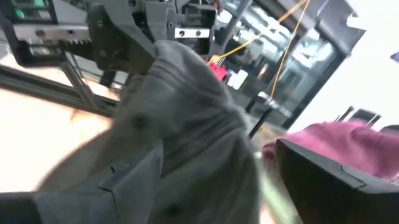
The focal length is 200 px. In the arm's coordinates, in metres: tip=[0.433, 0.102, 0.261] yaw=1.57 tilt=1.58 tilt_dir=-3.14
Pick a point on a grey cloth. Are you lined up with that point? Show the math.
Grey cloth: at (186, 137)
Going straight down, the gripper lands at: (208, 171)
Gap right in the picture ≈ -0.018 m
Gap up in the picture ≈ 0.013 m
Picture right, in the arm's axes = (cos(yaw), sin(yaw)) = (cos(1.57), sin(1.57)) = (0.001, 1.000)
Picture up, in the arm's axes = (-sin(yaw), cos(yaw)) = (-1.000, 0.001)
Move = gap right * picture right + gap up * picture up = -0.018 * (0.001, 1.000) + 0.013 * (-1.000, 0.001) = (-0.013, -0.018) m
Goal = tip + move = (0.433, 0.102) + (-0.013, -0.018) = (0.420, 0.084) m
Length of the move = sqrt((-0.013)^2 + (-0.018)^2) = 0.022 m
Lined up (within 0.02 m)? 0.022 >= 0.02, so no
